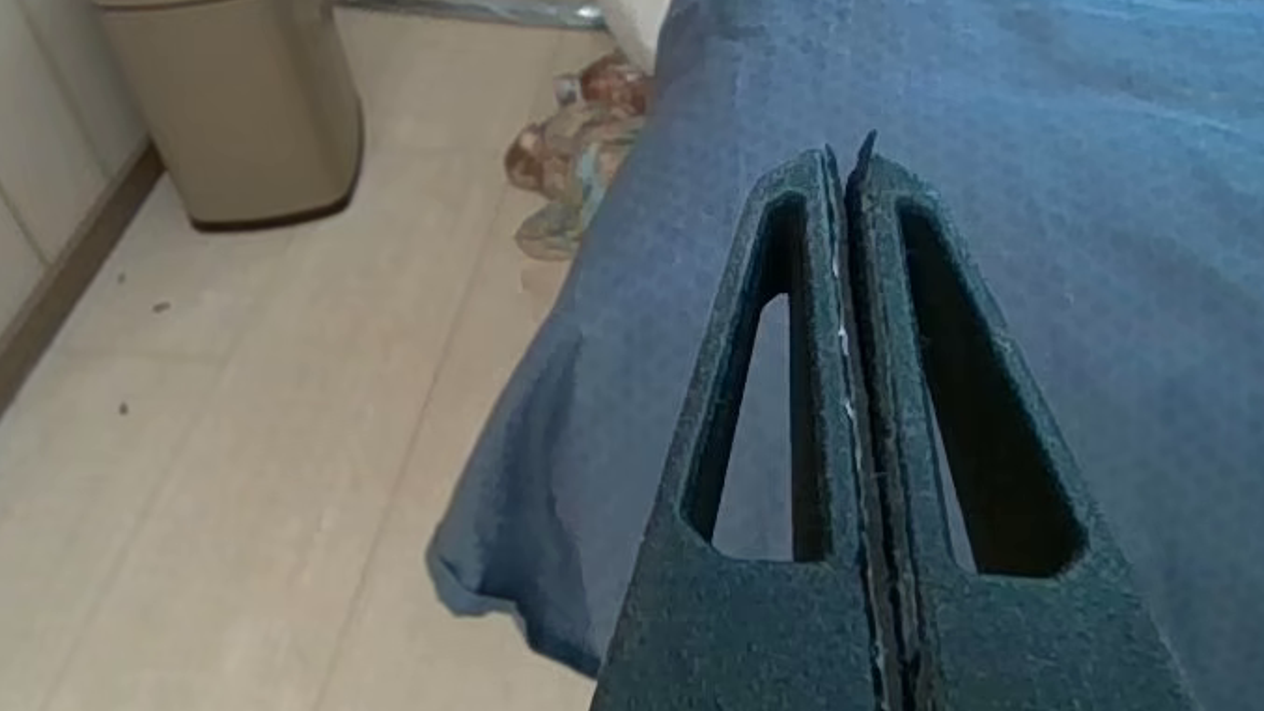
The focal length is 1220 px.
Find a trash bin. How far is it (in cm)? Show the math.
Pixel: (226, 43)
Edges: (125, 77), (333, 17)
Apparent size = √((333 - 125)² + (77 - 17)²) = 216 px
Actual size ≈ 18.0 cm
Depth = focal length × actual size / apparent size = 1220 × 18.0 / 216 = 101.7 cm
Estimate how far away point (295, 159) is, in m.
1.100
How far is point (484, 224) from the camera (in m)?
1.128
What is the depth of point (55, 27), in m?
1.036
